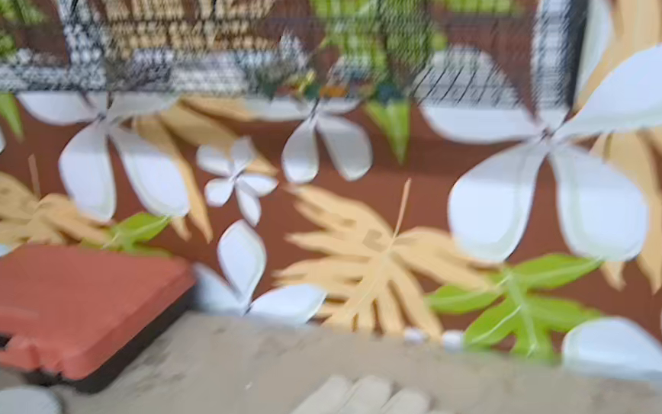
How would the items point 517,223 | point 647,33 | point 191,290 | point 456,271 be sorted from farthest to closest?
point 191,290 → point 456,271 → point 517,223 → point 647,33

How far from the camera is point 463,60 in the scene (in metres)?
0.455

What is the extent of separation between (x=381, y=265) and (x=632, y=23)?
1.047 feet

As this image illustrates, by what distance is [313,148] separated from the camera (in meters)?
0.550

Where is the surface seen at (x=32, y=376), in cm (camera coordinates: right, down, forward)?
(-29.2, 15.9, 53.1)

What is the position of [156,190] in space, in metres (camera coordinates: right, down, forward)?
(-0.207, -0.015, 0.652)

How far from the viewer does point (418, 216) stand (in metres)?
0.532

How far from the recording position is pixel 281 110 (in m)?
0.549

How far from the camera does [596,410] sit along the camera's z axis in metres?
0.434

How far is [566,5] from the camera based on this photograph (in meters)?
0.407

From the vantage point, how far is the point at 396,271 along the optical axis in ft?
1.852

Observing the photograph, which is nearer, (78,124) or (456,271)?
(456,271)

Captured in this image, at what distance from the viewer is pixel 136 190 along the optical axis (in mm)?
663

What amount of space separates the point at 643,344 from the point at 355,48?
39.5 cm

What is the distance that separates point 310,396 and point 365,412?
5.5 centimetres

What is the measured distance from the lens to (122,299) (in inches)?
22.86

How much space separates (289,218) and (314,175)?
6.1cm

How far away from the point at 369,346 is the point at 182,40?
35.2cm

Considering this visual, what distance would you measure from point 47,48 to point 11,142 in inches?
6.23

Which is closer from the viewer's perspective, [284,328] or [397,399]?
[397,399]

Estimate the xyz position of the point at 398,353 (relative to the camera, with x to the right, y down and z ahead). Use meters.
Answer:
(0.074, 0.147, 0.533)

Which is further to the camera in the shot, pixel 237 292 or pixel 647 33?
pixel 237 292

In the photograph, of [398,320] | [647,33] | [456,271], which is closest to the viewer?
[647,33]
